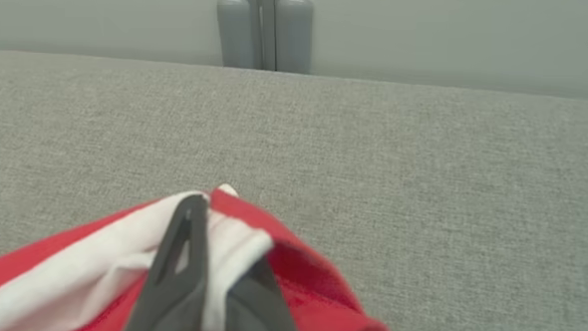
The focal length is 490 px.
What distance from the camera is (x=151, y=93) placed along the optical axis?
0.285 meters

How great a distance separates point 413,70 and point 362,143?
1.231ft

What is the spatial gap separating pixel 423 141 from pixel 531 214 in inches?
2.29

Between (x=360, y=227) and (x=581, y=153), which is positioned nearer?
(x=360, y=227)

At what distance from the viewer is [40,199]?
8.88 inches

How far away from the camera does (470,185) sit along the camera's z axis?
0.243 meters

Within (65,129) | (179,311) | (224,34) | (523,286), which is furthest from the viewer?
(224,34)

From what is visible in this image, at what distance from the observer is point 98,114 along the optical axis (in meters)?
0.270

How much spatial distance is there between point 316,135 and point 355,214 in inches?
2.09

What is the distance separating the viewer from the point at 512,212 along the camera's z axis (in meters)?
0.234

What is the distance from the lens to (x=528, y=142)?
0.869 ft

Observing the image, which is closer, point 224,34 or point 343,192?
point 343,192

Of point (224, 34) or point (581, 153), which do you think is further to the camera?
point (224, 34)

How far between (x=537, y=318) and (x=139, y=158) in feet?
0.607

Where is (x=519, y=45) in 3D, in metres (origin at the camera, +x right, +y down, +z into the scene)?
(0.230, -0.124, 0.564)

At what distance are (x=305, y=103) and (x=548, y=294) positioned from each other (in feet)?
0.471

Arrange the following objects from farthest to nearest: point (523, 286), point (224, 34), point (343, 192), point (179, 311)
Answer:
1. point (224, 34)
2. point (343, 192)
3. point (523, 286)
4. point (179, 311)

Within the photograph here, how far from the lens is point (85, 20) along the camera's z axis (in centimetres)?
60.2

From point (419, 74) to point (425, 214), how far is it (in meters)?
0.411

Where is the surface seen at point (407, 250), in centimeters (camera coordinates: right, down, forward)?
(4.6, 3.6, 21.8)

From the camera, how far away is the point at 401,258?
0.707ft

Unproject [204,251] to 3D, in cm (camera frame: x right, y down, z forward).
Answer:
(-1.5, 1.5, 8.5)

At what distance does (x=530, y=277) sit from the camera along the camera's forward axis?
0.214 meters
